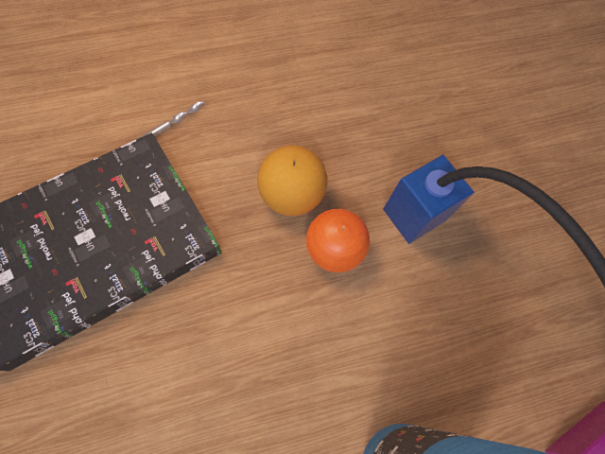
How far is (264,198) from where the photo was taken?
1.599 feet

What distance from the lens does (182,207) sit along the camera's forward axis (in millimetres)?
492

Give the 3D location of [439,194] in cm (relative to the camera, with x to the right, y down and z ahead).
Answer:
(13.9, -3.3, 44.9)

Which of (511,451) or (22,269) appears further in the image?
(22,269)

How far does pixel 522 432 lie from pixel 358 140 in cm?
37.8

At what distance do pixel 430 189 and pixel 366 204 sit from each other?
104 mm

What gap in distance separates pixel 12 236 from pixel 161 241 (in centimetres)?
15.5

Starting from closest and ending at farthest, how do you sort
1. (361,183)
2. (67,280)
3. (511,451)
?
(511,451)
(67,280)
(361,183)

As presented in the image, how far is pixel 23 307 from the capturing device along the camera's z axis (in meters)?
0.442

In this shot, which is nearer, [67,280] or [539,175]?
[67,280]

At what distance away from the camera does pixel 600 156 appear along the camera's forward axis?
1.926 ft

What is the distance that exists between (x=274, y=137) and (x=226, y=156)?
67 millimetres

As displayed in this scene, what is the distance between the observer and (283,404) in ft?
1.481

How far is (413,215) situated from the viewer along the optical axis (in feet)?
1.561

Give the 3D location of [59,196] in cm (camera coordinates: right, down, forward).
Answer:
(-26.9, -3.4, 48.7)

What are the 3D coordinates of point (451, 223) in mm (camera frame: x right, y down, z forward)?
(182, -4, 537)

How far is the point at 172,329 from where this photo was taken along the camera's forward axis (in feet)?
1.544

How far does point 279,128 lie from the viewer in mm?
570

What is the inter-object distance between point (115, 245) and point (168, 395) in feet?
0.546

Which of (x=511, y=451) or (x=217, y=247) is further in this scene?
(x=217, y=247)

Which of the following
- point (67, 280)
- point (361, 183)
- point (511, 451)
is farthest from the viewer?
point (361, 183)

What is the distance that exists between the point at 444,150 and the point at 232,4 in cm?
37.1

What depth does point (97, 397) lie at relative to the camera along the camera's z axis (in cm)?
44.2
